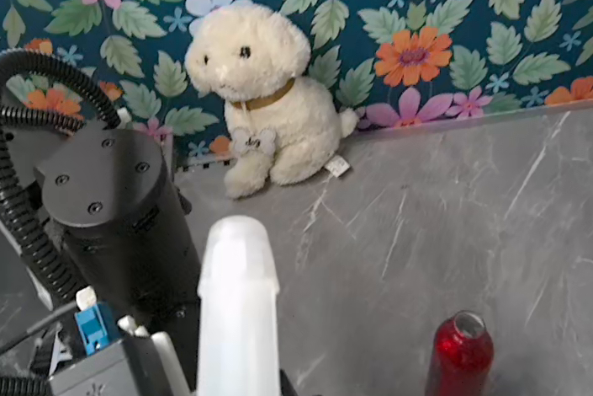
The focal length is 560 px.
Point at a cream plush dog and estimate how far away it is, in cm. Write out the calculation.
Position in the image: (247, 56)
Endpoints: (242, 5), (300, 180)
Size in the image = √((300 − 242)² + (180 − 5)²) = 184 px
Physical size ≈ 21.8 cm
Distance from the camera = focal length × physical size / size in the image = 560 × 21.8 / 184 = 66.3 cm
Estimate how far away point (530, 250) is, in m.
0.63
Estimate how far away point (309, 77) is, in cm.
77.7
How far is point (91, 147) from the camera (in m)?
0.27
